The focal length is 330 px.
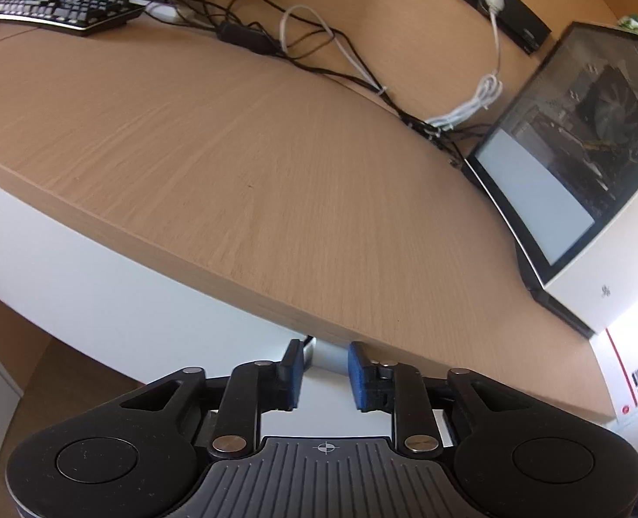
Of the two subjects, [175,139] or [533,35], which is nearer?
[175,139]

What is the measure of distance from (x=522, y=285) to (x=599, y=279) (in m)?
0.113

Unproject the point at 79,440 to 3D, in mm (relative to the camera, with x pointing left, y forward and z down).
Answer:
(53, 49, 39)

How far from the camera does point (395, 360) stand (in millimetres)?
167

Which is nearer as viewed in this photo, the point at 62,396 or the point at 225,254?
the point at 225,254

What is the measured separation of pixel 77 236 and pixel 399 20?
60.7 cm

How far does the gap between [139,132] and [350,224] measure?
0.159m

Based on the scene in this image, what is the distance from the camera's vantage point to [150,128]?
188 millimetres

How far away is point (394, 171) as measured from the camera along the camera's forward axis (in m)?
0.349

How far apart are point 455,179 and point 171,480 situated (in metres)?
0.536

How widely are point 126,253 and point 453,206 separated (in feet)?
1.179

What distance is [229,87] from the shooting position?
300 millimetres

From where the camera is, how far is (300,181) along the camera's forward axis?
0.754 feet

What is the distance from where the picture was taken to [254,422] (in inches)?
2.64

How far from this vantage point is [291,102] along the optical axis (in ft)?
1.146

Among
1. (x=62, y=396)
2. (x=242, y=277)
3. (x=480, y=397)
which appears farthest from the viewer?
(x=62, y=396)

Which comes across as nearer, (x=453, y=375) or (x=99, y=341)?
(x=453, y=375)

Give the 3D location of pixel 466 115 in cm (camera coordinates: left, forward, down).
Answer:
(-29.1, 55.5, -28.9)

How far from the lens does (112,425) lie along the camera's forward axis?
56 millimetres

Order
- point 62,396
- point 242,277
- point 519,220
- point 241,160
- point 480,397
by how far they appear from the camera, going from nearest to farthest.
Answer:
point 480,397, point 242,277, point 241,160, point 519,220, point 62,396

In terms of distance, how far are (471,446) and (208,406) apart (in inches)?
2.78

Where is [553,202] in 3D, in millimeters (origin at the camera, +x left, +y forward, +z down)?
(-303, 338, -78)

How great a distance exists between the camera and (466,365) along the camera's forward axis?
0.599ft
